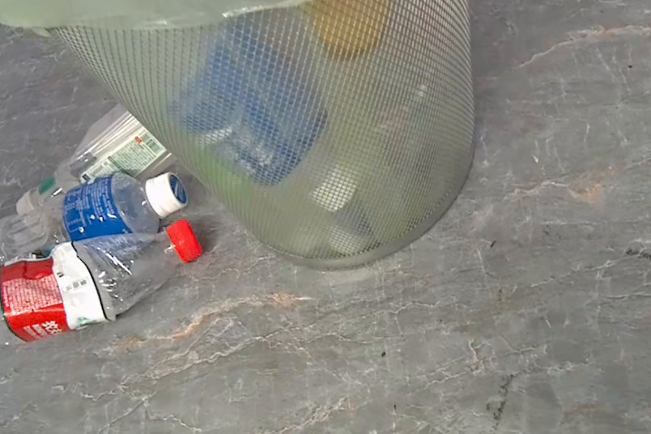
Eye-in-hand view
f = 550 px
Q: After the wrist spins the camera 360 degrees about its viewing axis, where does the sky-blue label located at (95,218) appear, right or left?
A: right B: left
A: B: left
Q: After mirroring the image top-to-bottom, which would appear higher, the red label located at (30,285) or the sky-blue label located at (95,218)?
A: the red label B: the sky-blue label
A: A: the red label
